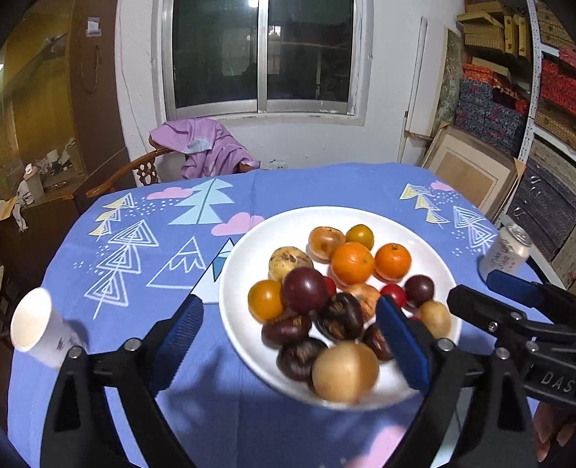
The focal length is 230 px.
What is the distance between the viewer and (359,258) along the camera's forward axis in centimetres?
22.0

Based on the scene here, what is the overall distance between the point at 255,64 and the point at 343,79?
1.737ft

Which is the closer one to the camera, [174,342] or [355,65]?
[174,342]

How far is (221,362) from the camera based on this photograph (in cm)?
18.3

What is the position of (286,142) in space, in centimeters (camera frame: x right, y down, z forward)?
(-1.1, -51.4, 123.2)

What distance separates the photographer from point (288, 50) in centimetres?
99.2

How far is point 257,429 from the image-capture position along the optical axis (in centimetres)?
13.5

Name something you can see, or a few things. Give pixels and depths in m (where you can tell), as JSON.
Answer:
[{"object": "dark red plum", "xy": [305, 290], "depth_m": 0.178}, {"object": "paper cup", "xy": [41, 329]}, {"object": "framed board", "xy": [468, 175], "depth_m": 0.944}, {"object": "drink can", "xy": [506, 250]}, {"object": "orange", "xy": [352, 262], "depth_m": 0.219}, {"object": "white plate", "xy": [423, 247], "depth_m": 0.264}]

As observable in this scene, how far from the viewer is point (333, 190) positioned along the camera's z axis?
41.8 centimetres

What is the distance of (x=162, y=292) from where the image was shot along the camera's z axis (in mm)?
240

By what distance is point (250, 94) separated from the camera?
3.766 ft

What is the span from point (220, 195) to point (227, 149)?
53.0 cm

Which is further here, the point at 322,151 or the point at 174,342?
the point at 322,151

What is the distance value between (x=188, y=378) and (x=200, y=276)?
0.413 feet

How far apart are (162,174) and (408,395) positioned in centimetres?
139.4

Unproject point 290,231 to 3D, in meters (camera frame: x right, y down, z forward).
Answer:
(0.003, -0.004, 0.297)

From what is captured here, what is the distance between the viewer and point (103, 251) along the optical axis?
28.3cm

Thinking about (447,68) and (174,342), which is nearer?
(174,342)
